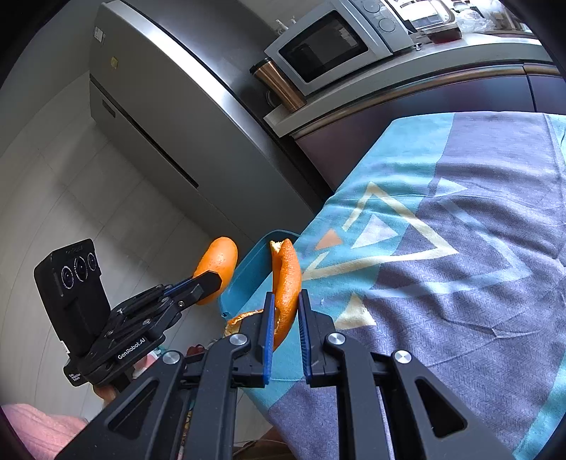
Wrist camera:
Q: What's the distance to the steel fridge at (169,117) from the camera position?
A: 24.2 inches
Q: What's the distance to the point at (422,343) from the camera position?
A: 4.2 inches
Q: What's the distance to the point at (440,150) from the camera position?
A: 7.6 inches
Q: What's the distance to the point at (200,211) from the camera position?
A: 45.8 inches
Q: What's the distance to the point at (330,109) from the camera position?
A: 18.7 inches
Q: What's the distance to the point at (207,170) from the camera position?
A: 31.6 inches
